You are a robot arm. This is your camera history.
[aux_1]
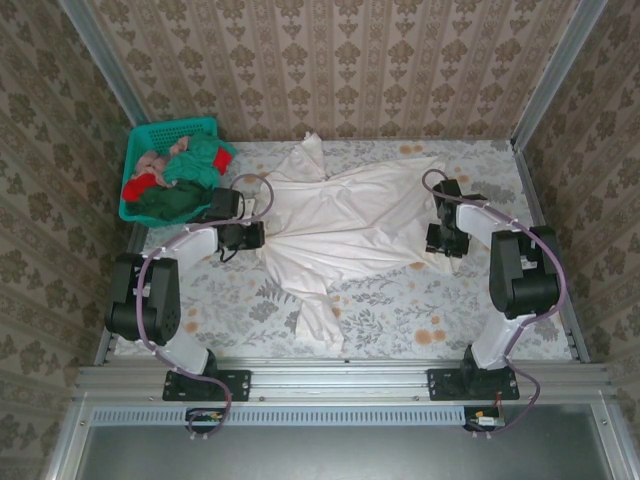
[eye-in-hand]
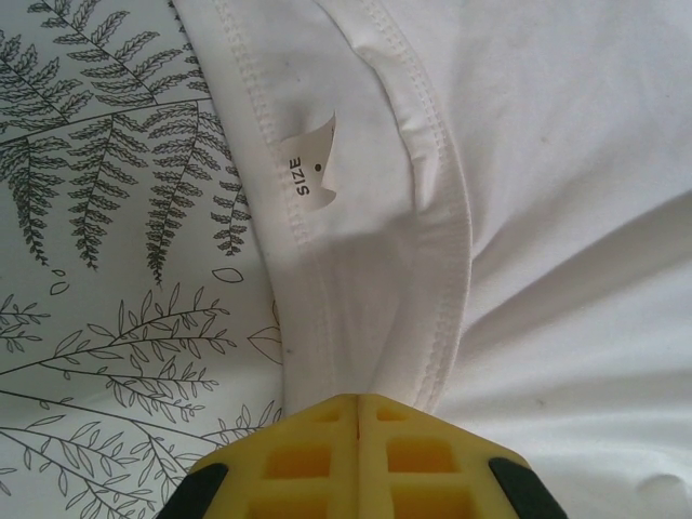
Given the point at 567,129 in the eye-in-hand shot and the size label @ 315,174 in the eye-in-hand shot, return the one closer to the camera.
size label @ 315,174 in the eye-in-hand shot
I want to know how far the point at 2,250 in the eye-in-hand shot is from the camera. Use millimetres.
114
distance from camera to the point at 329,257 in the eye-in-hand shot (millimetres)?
139
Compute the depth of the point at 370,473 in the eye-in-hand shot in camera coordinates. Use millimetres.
61
